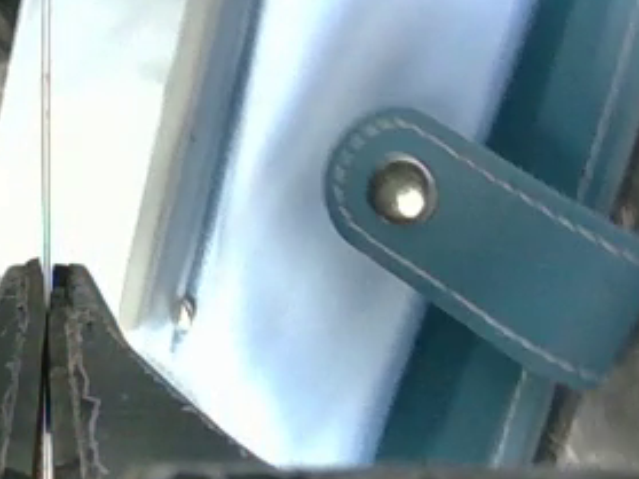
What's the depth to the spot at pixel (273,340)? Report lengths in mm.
177 mm

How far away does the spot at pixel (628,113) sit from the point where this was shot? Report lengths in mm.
144 mm

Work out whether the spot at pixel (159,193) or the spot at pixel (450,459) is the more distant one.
the spot at pixel (159,193)

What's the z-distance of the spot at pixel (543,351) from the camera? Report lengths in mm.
141 mm

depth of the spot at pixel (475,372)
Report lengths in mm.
161 mm

